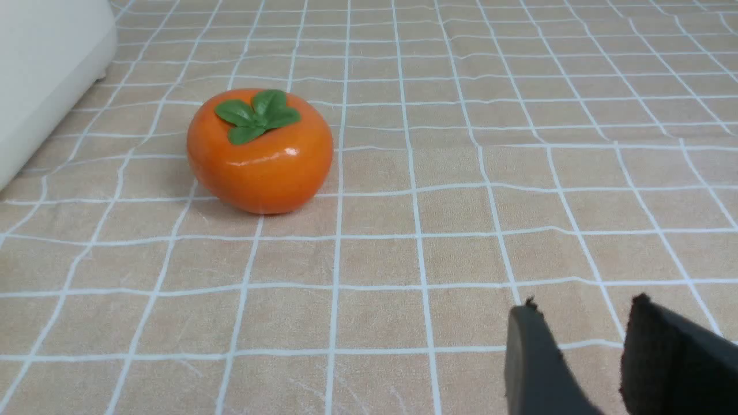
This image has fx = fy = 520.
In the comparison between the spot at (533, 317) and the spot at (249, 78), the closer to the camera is the spot at (533, 317).
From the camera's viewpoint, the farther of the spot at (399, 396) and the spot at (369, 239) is the spot at (369, 239).
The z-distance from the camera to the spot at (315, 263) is 11.6in.
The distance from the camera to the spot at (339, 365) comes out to 9.8in.
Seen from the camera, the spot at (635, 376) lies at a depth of 4.1in.
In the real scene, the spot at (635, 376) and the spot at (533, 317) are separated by 0.9in, point to point.
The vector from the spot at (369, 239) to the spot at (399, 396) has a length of 4.0in.
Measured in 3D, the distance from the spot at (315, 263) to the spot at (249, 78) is 9.2in.
